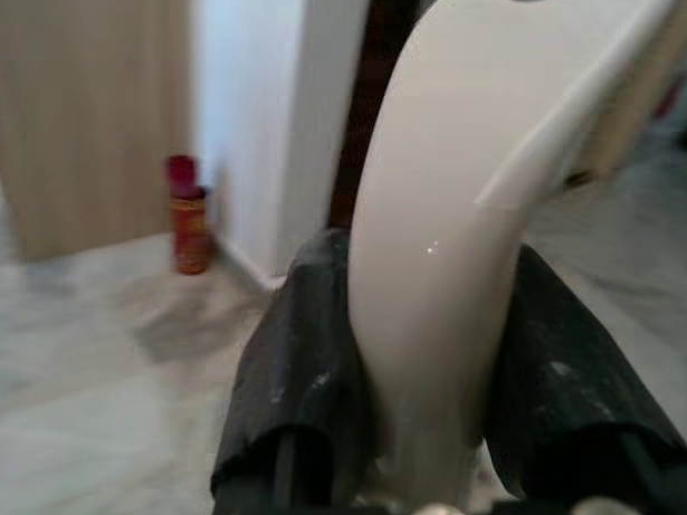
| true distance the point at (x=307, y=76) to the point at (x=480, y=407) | 86 cm |
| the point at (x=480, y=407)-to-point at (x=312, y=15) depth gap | 72 cm |
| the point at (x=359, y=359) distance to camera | 6 cm |
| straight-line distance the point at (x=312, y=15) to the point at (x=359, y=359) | 85 cm |
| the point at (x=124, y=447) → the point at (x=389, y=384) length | 93 cm |
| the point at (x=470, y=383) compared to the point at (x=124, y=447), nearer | the point at (x=470, y=383) |
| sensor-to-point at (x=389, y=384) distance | 6 cm |
